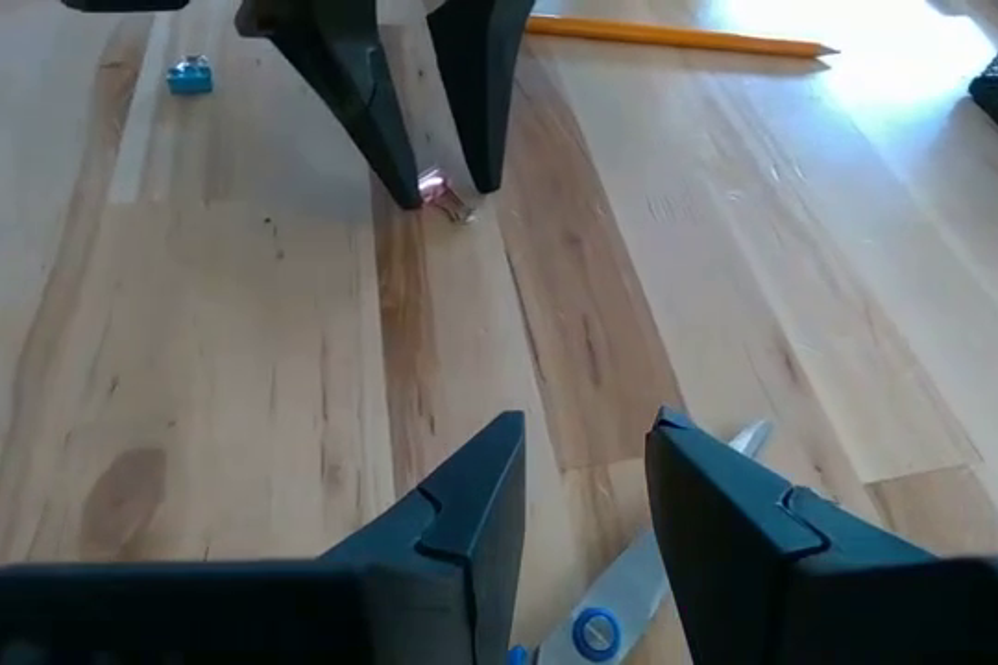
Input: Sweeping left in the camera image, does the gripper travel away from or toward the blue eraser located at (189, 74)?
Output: toward
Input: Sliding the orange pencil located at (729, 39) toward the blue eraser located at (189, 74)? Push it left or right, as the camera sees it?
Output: left
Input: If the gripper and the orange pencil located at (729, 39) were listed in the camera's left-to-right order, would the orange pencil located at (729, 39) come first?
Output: no
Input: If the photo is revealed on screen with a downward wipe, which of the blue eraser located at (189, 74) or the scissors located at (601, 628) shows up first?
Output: the blue eraser
